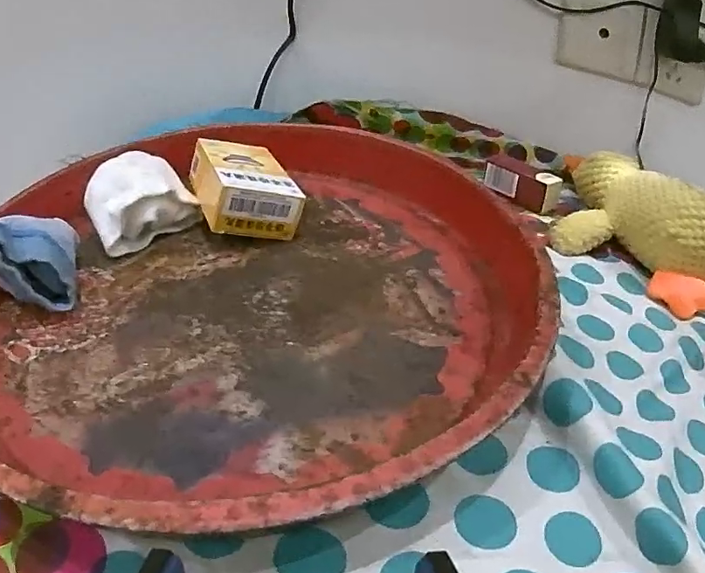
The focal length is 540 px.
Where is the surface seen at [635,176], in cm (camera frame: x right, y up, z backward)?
(22.0, 9.8, -37.6)

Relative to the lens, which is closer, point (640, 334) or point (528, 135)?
point (640, 334)

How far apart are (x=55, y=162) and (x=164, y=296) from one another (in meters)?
0.413

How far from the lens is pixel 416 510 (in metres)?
0.183

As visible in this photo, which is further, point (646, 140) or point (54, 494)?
point (646, 140)

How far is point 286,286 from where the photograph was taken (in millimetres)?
287

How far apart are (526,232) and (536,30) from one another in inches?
12.18

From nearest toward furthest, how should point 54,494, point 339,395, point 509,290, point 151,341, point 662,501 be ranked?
point 54,494
point 662,501
point 339,395
point 151,341
point 509,290

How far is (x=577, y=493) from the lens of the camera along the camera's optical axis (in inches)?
7.61

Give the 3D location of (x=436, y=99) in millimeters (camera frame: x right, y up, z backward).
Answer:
(85, 191, -515)

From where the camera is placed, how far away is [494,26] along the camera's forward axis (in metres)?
0.471

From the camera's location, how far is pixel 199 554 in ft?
0.524

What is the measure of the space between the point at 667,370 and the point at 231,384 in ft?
0.776

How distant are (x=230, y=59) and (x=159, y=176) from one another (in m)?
0.253

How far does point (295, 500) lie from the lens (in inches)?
5.51

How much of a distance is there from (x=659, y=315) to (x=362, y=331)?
208mm

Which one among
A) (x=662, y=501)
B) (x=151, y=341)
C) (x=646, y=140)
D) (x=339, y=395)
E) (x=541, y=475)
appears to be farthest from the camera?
(x=646, y=140)

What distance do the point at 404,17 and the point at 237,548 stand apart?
1.573 ft

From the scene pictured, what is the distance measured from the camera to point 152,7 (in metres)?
0.472

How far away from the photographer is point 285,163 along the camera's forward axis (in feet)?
1.312

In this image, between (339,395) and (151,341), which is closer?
(339,395)

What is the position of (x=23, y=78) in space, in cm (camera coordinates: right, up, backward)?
(-36.0, 26.6, -50.5)

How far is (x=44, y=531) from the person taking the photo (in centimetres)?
15.8
